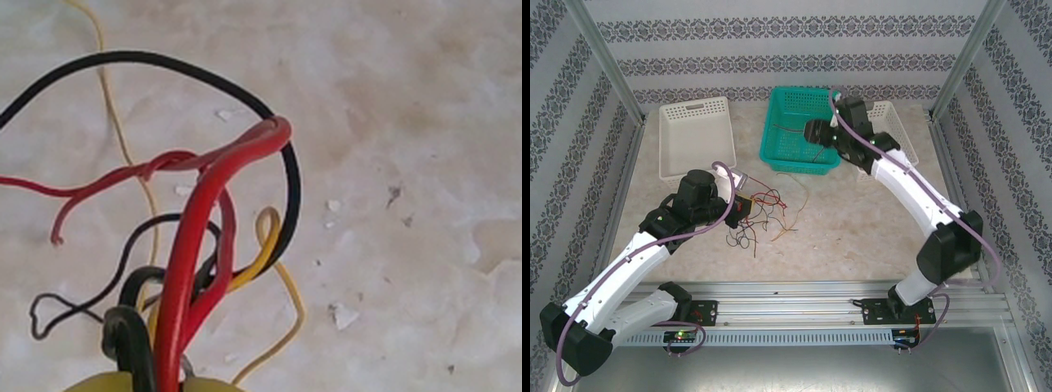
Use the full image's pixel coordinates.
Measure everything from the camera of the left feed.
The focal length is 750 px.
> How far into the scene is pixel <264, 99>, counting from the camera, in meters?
around 0.401 m
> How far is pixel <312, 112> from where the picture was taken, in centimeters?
around 41.1 cm
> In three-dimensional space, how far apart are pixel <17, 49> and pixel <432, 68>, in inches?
around 9.8 in
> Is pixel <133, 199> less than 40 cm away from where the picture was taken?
yes
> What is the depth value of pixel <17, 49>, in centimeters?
around 34.9 cm
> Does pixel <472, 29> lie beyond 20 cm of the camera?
yes
